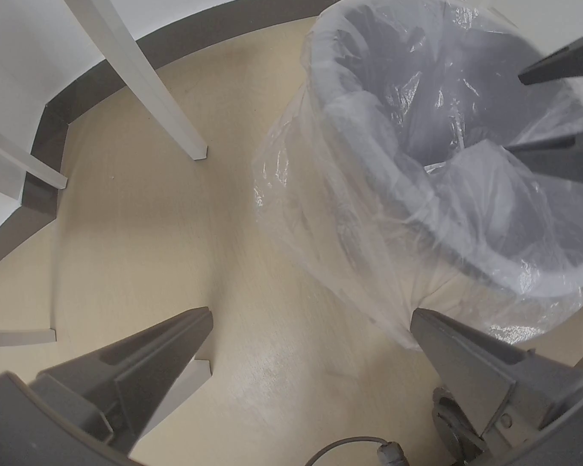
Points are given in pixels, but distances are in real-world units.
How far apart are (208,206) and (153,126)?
9.31 inches

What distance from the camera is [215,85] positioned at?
1.263 feet

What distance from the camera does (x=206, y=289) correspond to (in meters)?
0.308

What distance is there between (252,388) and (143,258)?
25.5 centimetres

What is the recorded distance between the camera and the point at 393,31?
0.109m

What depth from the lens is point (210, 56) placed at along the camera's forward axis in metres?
0.408

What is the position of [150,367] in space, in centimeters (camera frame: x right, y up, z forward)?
(-4.5, -4.4, 5.9)

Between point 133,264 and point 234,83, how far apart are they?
388mm

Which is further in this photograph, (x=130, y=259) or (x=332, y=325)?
(x=130, y=259)

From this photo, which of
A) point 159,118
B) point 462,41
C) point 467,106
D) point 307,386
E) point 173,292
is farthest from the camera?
point 173,292

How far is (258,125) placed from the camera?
355 mm

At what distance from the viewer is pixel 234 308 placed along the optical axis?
300mm

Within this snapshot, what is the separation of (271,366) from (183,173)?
327 millimetres

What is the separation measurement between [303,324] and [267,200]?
0.597ft

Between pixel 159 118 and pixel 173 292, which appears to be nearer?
pixel 159 118

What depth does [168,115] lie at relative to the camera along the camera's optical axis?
243 mm

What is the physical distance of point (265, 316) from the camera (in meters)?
0.295

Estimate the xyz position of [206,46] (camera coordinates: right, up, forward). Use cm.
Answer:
(-22.4, 45.2, 41.3)

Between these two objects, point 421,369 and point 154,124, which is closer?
point 421,369

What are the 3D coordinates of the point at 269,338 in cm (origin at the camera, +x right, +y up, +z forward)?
(-3.1, -14.4, 28.9)

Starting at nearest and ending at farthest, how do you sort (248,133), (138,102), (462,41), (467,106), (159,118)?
1. (462,41)
2. (467,106)
3. (159,118)
4. (248,133)
5. (138,102)

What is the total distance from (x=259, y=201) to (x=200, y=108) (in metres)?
0.240

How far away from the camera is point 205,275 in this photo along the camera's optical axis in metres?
0.312
